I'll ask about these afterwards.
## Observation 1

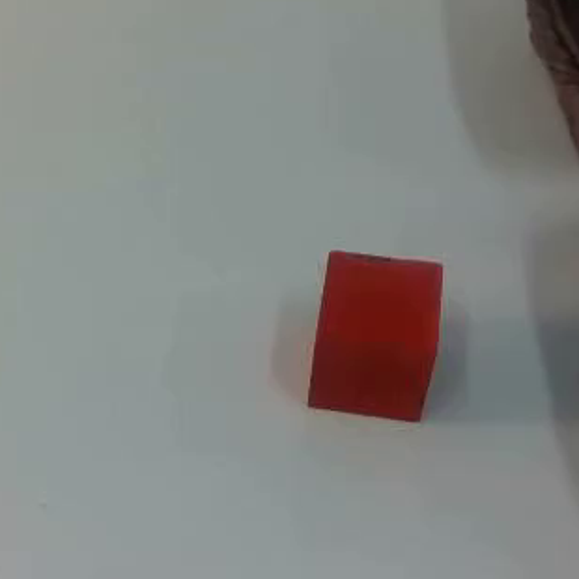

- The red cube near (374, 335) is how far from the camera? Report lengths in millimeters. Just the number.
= 459
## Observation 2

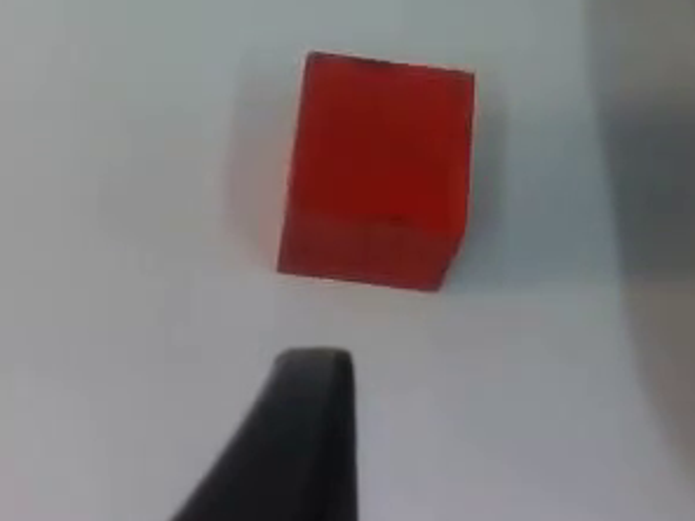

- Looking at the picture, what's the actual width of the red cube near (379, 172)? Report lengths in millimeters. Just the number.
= 49
